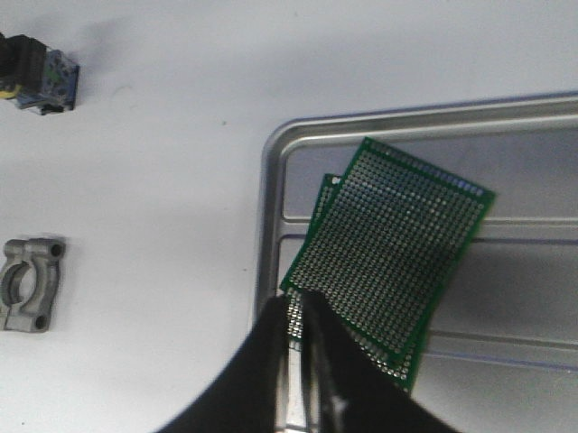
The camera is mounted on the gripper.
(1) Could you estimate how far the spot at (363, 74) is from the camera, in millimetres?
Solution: 218 mm.
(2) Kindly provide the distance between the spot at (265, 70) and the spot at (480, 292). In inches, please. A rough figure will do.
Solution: 6 in.
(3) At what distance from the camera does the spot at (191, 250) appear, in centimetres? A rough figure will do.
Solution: 23 cm.
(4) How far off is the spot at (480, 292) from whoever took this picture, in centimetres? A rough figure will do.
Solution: 18 cm.
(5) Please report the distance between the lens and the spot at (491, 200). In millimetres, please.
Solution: 180 mm.
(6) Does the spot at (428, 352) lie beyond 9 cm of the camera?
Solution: Yes.
